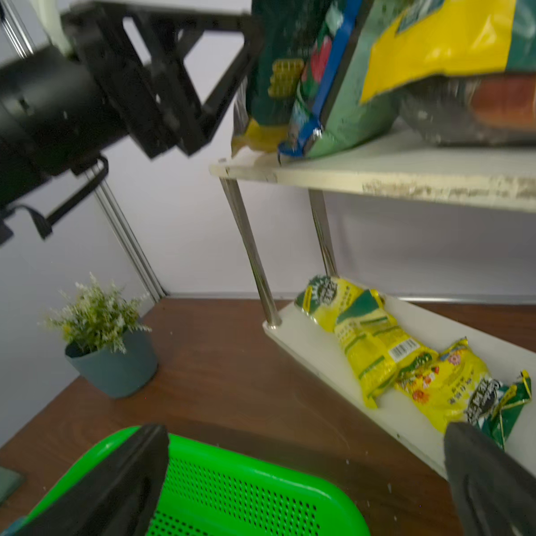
The left-right offset of the yellow fertilizer bag at (x=379, y=349) with respect to the end effector is 122 mm right.
The camera is separated from the yellow fertilizer bag at (x=379, y=349) by 404 mm.
